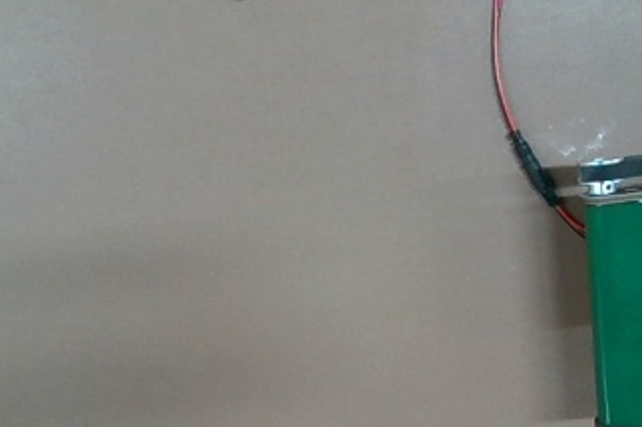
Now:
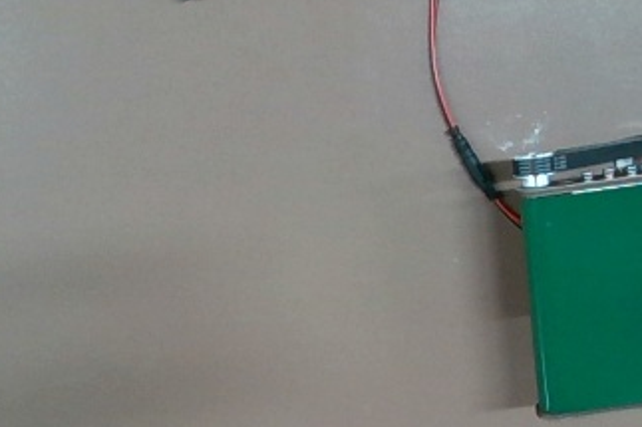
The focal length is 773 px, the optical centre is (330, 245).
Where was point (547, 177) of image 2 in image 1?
[613, 184]
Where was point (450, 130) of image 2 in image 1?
[511, 133]
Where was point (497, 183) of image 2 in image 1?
[559, 189]
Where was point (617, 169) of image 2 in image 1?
out of view
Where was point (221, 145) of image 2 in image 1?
[277, 146]
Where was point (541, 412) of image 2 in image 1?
[600, 425]
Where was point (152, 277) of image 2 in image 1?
[204, 277]
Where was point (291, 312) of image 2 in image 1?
[343, 317]
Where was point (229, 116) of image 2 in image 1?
[286, 116]
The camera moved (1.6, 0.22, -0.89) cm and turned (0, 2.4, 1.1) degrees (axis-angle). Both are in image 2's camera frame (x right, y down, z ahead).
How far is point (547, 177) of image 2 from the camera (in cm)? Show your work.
Match in image 1: (613, 184)
Lens distortion: small
With the camera's turn undone = (613, 184) rotated by (0, -2.4, -1.1) degrees = (576, 180)
Parallax in x = 576 - 547 = 29 px
Pixels from centre = 576 - 330 = 246 px
Depth = (focal length * move right - pixels from centre * move ahead) / parallax = (773 * 1.6 - 246 * (-0.89)) / 29 = (1236.8 - (-218.94)) / 29 = 1455.74 / 29 = 50.2 cm
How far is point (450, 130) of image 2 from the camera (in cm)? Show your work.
Match in image 1: (511, 133)
Lens distortion: small
With the camera's turn undone = (511, 133) rotated by (0, -2.4, -1.1) degrees = (475, 131)
Parallax in x = 475 - 450 = 25 px
Pixels from centre = 475 - 330 = 145 px
Depth = (focal length * move right - pixels from centre * move ahead) / parallax = (773 * 1.6 - 145 * (-0.89)) / 25 = (1236.8 - (-129.05)) / 25 = 1365.85 / 25 = 54.6 cm
